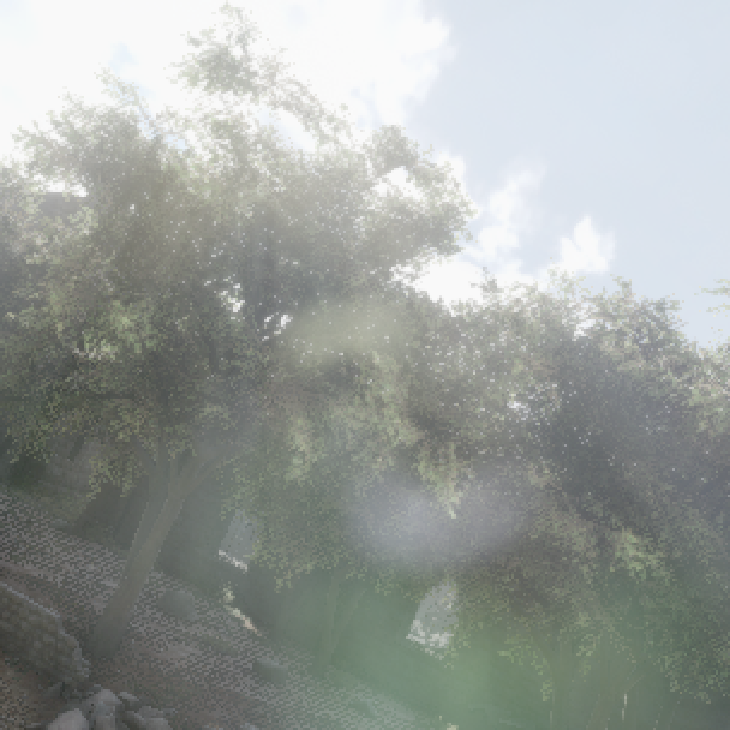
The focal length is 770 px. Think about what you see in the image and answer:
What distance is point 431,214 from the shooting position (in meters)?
16.5

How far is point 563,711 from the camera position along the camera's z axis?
15.4 m

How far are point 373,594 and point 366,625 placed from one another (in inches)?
44.6

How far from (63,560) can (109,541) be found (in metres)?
8.64

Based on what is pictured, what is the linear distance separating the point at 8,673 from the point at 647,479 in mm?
11765

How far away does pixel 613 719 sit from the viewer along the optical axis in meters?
24.2

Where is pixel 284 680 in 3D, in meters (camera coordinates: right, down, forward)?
(-1.99, 7.93, 18.68)

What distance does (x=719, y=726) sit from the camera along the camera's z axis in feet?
76.6

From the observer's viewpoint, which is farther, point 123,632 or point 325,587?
point 325,587

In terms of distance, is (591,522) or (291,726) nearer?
(591,522)

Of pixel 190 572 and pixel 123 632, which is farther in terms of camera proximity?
pixel 190 572

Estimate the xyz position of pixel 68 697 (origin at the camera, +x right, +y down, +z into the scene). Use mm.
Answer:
(-5108, 5799, 13060)

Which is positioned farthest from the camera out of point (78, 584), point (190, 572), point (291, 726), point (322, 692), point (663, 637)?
point (190, 572)

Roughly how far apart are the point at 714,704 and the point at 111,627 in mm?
19150

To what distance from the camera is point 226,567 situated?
1161 inches

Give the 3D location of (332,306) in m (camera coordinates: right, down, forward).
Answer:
(-0.62, -1.09, 15.37)

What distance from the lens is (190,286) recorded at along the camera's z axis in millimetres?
15372

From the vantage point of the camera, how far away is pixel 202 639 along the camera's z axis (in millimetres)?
18920

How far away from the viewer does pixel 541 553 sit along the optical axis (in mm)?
15804

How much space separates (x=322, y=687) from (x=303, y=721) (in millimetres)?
4982

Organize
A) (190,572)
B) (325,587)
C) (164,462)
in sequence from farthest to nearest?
(190,572)
(325,587)
(164,462)

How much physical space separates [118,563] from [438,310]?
16.3m

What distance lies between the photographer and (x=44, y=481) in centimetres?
3456
